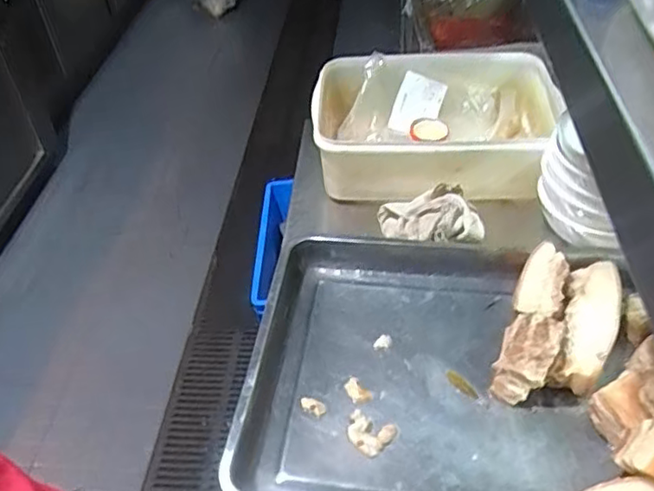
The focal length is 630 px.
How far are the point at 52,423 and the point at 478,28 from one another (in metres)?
1.49

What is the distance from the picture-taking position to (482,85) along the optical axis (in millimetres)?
1107

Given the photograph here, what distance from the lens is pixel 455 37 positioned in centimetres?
137.4

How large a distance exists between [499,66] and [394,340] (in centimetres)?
57.2

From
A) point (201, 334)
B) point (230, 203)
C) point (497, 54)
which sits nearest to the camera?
point (497, 54)

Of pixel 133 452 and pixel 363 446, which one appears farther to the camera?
pixel 133 452

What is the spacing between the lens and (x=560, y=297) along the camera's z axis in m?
0.78

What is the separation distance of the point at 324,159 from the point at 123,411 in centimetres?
117.1

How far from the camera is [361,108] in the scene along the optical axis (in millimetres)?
1064

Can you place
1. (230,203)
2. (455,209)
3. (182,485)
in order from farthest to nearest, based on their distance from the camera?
(230,203), (182,485), (455,209)

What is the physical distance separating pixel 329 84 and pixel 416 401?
60.1 centimetres

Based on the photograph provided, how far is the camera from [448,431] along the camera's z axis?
710 millimetres

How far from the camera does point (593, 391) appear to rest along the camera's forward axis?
2.308ft

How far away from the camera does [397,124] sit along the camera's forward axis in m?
1.10

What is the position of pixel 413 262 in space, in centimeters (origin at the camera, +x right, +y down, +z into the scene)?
(12.1, 2.4, 89.0)

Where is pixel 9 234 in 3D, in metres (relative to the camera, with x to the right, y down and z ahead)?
(-1.256, -0.043, 2.499)

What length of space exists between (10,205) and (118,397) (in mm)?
1126

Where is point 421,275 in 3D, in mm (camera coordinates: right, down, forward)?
(132, 42, 883)

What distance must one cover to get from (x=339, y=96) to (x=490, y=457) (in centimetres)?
67.7

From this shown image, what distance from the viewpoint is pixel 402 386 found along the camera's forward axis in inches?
29.98

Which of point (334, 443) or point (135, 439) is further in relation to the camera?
point (135, 439)

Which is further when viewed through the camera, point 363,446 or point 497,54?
point 497,54

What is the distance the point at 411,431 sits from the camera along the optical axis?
71.4 centimetres
